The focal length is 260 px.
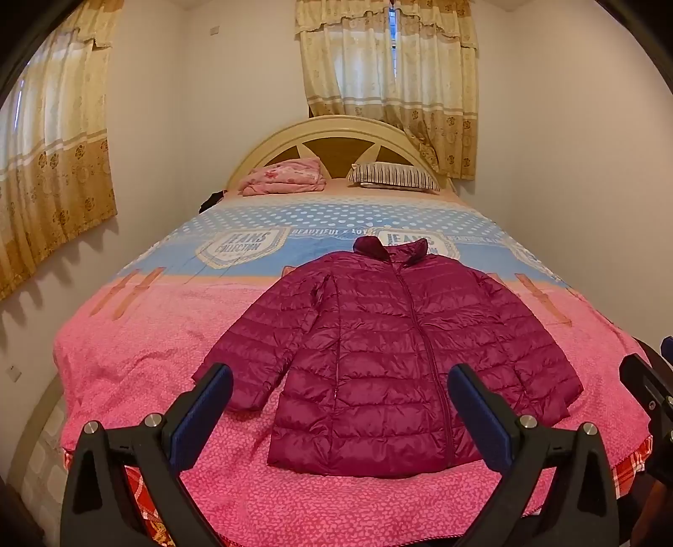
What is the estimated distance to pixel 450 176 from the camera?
1883mm

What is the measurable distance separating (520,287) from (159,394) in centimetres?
93.5

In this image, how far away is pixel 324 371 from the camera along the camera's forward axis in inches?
15.34

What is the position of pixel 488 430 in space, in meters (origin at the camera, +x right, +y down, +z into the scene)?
(0.051, 0.048, 0.068)

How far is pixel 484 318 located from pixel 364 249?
373 mm

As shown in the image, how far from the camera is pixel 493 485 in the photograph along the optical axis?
0.727 ft

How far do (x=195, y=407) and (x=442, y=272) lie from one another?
63.2 cm

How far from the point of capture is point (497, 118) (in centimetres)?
156.1

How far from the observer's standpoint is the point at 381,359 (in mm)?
408

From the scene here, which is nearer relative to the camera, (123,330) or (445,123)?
(123,330)

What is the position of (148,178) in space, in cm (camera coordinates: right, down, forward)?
(-154.5, -90.2, 153.2)

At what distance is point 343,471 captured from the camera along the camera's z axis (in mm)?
274

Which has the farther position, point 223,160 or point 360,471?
point 223,160

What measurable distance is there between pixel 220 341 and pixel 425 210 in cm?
119.9

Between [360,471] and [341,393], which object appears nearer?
[360,471]

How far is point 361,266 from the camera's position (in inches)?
26.14

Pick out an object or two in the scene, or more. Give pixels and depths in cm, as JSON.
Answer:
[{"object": "cream arched headboard", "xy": [337, 131], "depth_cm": 179.0}, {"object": "quilted magenta puffer jacket", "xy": [379, 345], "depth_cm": 43.0}]

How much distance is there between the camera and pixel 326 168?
1964mm
